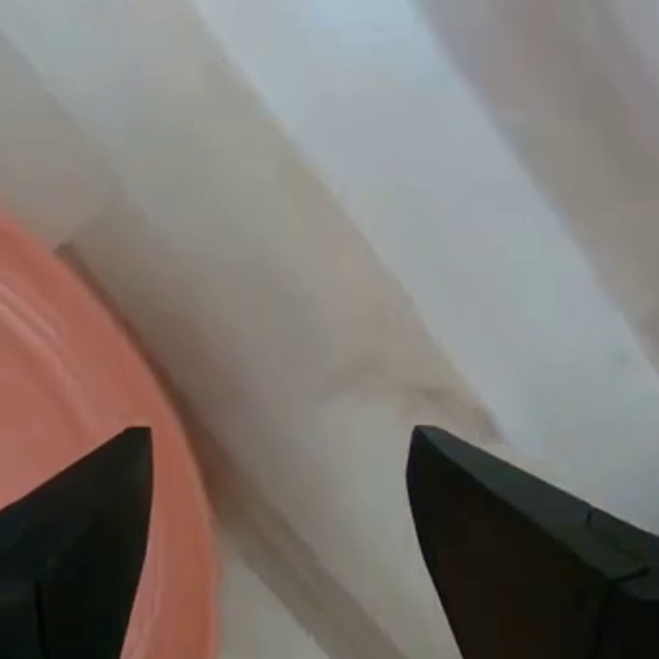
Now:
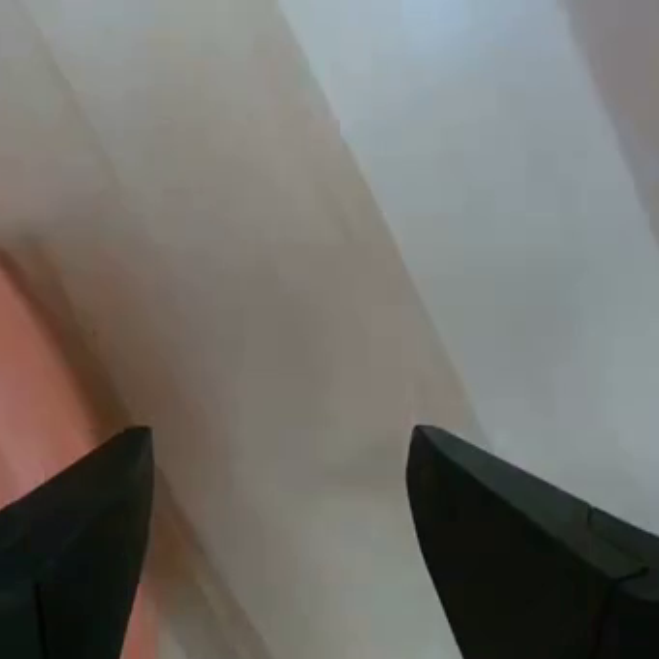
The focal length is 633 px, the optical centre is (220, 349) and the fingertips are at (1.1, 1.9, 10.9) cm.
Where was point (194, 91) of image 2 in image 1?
[169, 114]
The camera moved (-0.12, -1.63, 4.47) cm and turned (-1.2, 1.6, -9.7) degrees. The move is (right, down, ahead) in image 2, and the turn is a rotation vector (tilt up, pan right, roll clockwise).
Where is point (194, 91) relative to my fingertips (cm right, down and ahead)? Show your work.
In image 1: (169, 114)
Lens distortion: small
With the camera's turn undone = (169, 114) rotated by (1.2, -1.6, 9.7) degrees = (193, 92)
Shift in x = 193 - 194 = -1 px, too small to triangulate
Depth by eye ≈ 12.9 cm
Right of the camera = (x - centre x) × depth / focal length = (194 - 220) × 12.9 / 633 = -0.5 cm
Down from the camera = (y - centre y) × depth / focal length = (91 - 349) × 12.9 / 633 = -5.3 cm
Offset = (right, down, depth) - fingertips = (-0.5, -5.3, 12.9) - (1.1, 1.9, 10.9) = (-1.6, -7.2, 2.0) cm
Between the fingers? no
